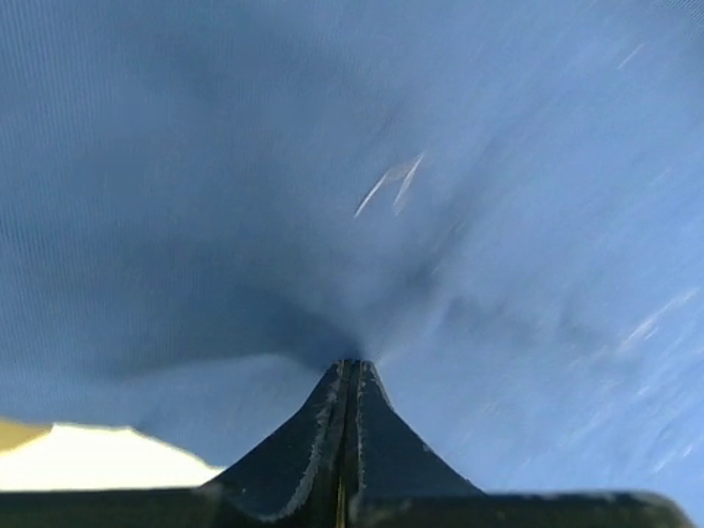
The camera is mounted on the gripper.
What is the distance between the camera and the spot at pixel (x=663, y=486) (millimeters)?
292
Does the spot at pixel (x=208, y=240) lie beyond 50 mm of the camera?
yes
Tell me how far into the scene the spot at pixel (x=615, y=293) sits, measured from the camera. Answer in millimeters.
179
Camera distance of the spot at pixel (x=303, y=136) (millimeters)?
116
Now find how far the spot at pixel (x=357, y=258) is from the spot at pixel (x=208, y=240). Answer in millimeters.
36
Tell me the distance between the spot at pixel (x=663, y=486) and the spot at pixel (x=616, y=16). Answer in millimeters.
270
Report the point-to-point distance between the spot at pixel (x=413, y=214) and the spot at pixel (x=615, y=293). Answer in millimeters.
86
